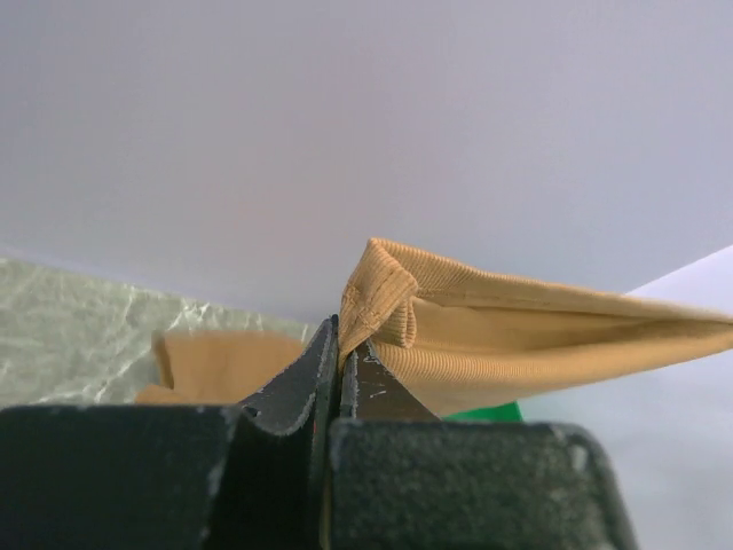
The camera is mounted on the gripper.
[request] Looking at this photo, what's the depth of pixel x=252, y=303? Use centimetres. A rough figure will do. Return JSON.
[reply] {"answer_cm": 70}
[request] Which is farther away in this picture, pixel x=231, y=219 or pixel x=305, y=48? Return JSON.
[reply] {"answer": "pixel x=231, y=219"}
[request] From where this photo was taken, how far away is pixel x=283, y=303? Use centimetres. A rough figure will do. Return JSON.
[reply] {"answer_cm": 72}
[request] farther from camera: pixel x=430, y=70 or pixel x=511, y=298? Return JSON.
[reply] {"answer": "pixel x=430, y=70"}
